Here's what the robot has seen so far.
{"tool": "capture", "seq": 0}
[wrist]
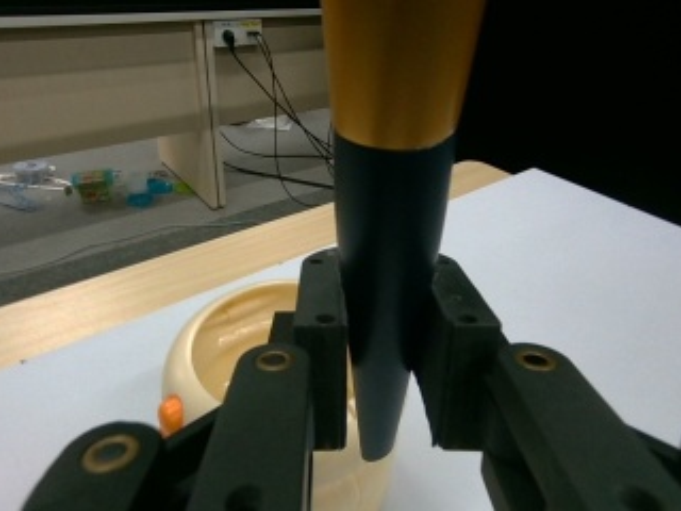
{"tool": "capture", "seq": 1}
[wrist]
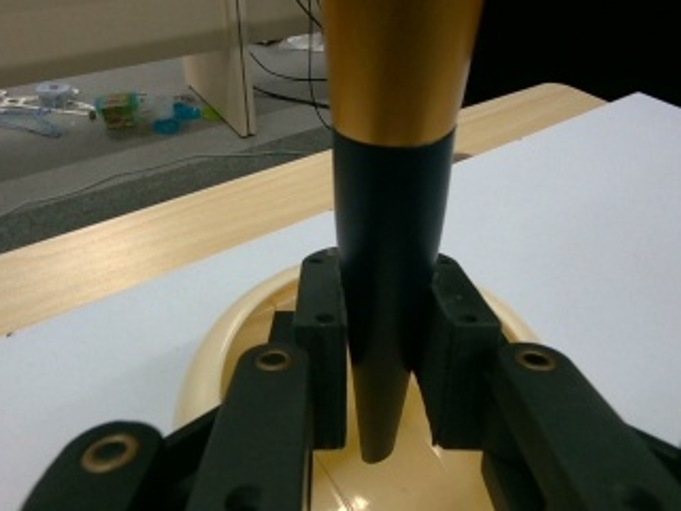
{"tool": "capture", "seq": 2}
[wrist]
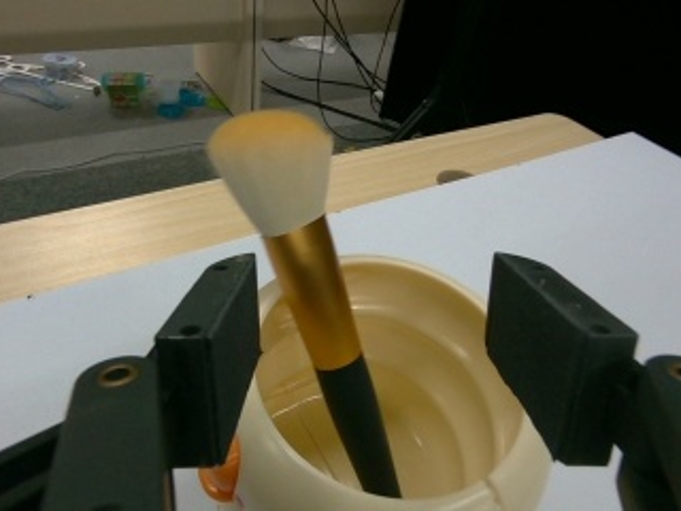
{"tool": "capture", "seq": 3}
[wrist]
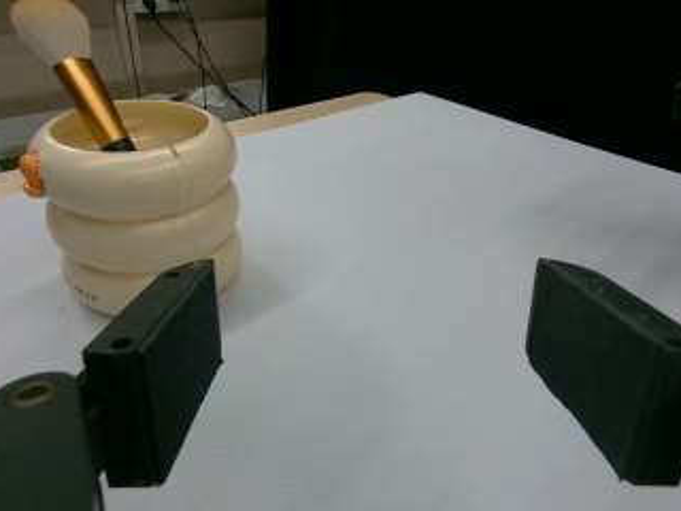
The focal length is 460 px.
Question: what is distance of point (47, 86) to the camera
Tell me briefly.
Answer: 144.3 cm.

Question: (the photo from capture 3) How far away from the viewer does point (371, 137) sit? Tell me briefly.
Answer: That's 52.9 cm.

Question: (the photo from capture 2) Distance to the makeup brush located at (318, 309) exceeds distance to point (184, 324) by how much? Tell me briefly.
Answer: Depth difference is 5.7 cm.

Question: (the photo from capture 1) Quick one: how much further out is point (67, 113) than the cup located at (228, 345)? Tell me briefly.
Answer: I'd say 167.9 cm.

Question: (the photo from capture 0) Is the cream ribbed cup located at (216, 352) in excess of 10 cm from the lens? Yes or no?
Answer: Yes

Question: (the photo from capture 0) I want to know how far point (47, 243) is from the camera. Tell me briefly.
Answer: Maybe 156.8 cm.

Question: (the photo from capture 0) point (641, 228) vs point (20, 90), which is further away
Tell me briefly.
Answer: Point (20, 90) is further.

